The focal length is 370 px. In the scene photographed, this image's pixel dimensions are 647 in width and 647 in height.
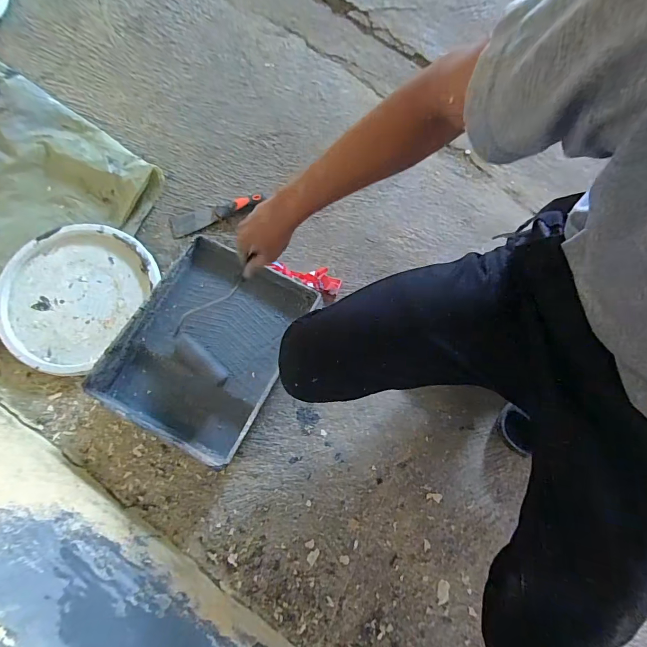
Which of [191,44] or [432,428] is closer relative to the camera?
[432,428]

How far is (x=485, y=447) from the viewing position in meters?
0.678

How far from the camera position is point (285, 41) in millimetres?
914

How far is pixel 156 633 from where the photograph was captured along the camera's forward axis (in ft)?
1.478

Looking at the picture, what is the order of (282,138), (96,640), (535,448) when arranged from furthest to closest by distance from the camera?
1. (282,138)
2. (535,448)
3. (96,640)

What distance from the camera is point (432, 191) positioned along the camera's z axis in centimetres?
81.0

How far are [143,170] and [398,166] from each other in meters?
0.603

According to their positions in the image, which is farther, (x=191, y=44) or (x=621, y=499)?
(x=191, y=44)

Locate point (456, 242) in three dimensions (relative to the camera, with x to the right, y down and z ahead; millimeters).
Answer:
(282, -171, 784)

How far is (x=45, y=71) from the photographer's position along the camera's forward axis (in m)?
0.898

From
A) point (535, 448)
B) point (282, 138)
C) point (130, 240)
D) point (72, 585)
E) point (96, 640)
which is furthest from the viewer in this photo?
point (282, 138)

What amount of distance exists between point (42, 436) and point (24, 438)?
35mm

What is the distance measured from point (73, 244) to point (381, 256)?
0.639 metres

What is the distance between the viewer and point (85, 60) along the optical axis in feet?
2.995

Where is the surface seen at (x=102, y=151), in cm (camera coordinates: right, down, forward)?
(-47.9, -37.2, 80.1)

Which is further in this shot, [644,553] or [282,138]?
[282,138]

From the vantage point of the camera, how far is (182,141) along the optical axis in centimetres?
84.5

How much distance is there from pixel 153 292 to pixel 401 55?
2.636ft

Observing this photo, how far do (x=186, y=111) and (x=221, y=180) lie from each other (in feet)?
0.670

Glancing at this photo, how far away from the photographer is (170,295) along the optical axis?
715mm

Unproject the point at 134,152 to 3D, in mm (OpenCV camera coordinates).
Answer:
(-422, -382, 826)

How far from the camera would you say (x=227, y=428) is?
0.674 meters

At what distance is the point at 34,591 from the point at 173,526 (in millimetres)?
252
